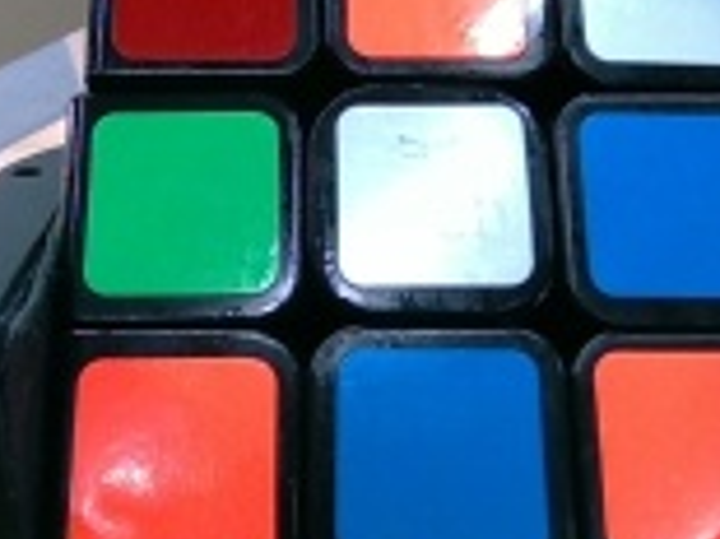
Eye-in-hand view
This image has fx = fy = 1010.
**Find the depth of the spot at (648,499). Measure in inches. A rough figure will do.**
About 3 in.

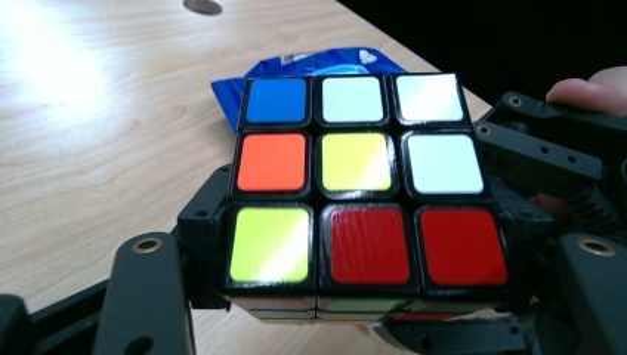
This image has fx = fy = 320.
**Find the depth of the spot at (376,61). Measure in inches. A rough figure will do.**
About 14 in.

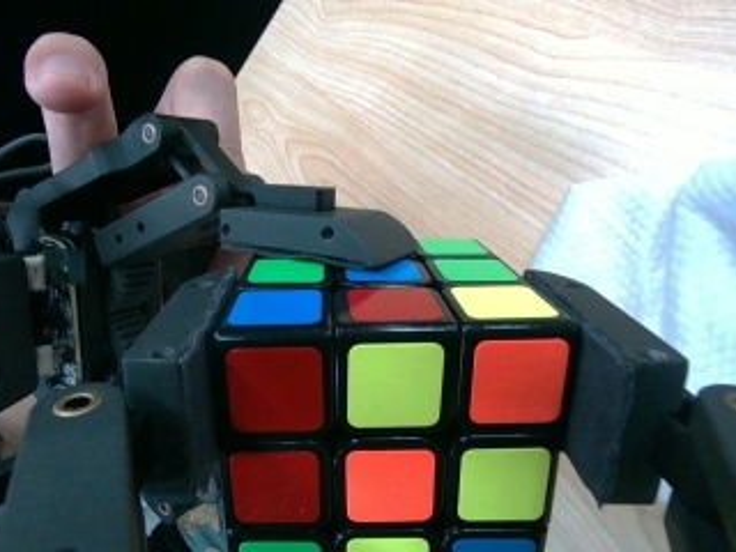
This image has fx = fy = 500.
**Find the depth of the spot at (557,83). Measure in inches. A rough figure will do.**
About 9 in.

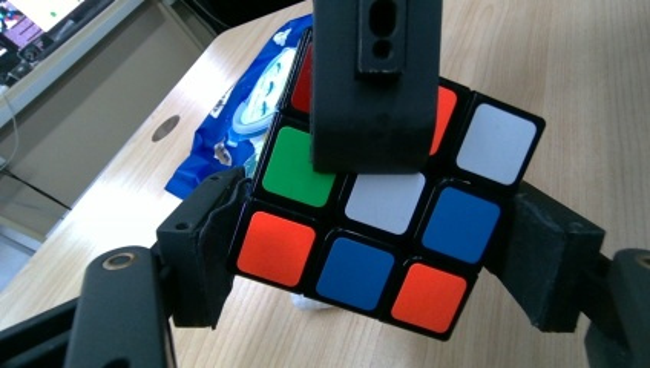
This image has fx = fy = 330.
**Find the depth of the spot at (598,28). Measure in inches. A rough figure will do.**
About 8 in.

